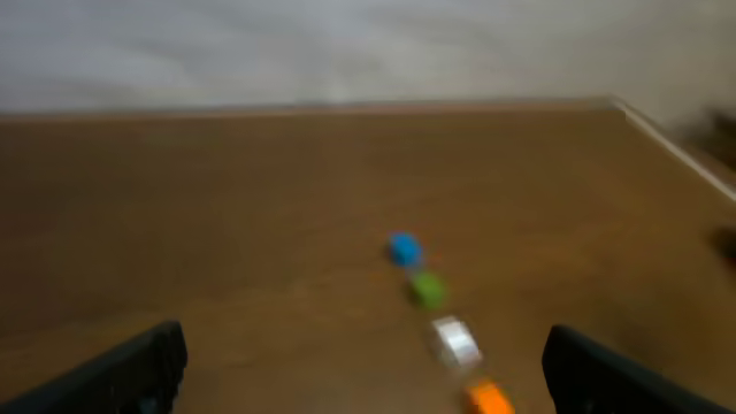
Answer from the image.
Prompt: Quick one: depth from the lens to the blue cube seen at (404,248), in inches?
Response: around 17.1 inches

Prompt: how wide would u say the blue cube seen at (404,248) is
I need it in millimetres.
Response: around 40 millimetres

